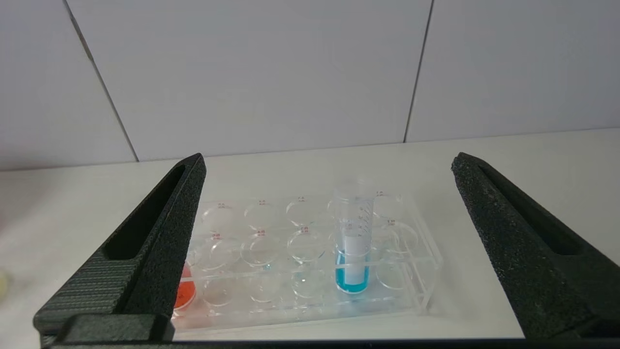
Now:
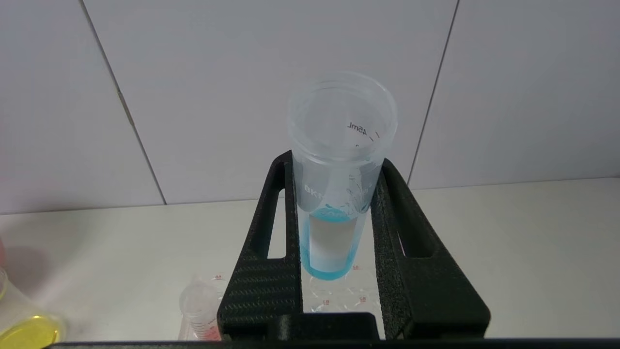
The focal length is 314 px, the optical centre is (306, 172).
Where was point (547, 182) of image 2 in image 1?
[562, 137]
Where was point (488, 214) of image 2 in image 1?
[497, 167]
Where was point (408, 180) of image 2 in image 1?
[405, 132]
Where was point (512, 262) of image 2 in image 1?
hidden
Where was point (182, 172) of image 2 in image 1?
[153, 121]
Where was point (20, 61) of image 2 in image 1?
out of view
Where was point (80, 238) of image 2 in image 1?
[40, 195]
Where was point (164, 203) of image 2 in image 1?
[136, 160]
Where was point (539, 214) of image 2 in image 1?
[555, 167]
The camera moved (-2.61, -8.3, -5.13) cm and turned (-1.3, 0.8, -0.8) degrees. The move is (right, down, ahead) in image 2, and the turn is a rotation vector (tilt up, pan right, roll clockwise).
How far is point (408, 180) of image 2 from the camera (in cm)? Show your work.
Same point in image 1: (405, 132)
Lens distortion: small
Corrected for the turn = (405, 132) rotated by (1.3, -0.8, 0.8) degrees = (401, 126)
Disparity in y = 126 − 180 = -54 px
Pixels from centre = 126 − 172 = -46 px
Depth = (focal length × move down − pixels from centre × move ahead) ÷ disparity = (314 × (-8.3) − (-46) × (-5.13)) ÷ (-54) = (-2606.2 − 235.98) ÷ (-54) = -2842.18 ÷ (-54) = 52.6 cm
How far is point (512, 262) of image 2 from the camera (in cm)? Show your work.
Same point in image 1: hidden, so can't triangulate
Depth by eye ≈ 44.2 cm
